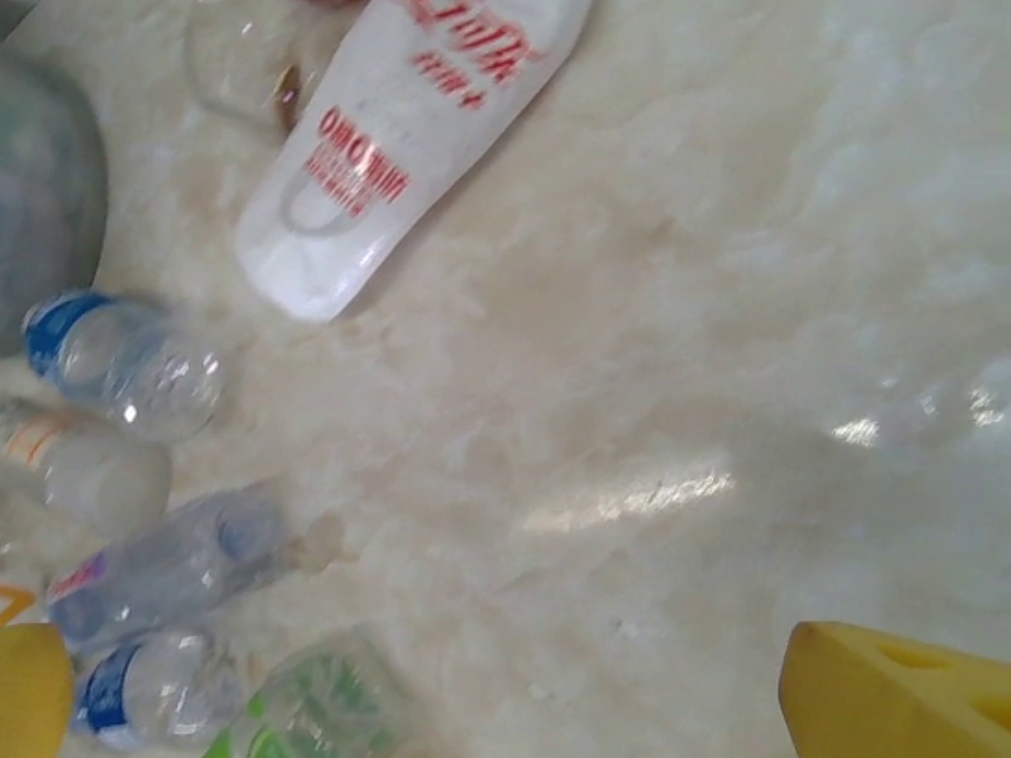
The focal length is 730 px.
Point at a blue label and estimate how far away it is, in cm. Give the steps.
Position in the image: (54, 317)
Edges: (28, 355), (85, 290)
Size in the image = √((85 − 28)² + (355 − 290)²) = 86 px
Actual size ≈ 4.9 cm
Depth = focal length × actual size ÷ size in the image = 730 × 4.9 ÷ 86 = 41.6 cm
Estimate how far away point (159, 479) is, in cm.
42.9
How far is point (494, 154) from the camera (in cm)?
31.6
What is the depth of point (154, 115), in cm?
44.7
